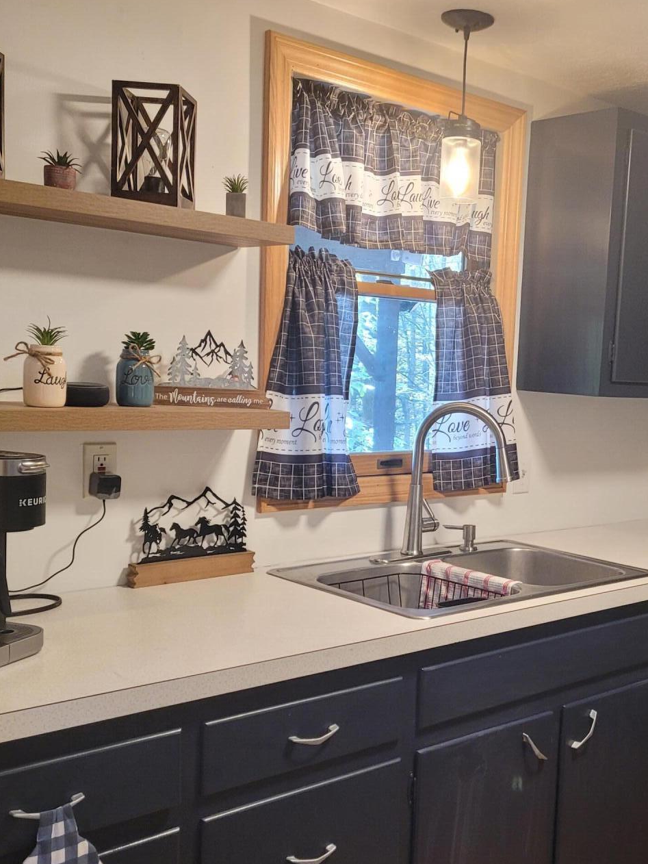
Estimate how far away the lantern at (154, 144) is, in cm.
208.6
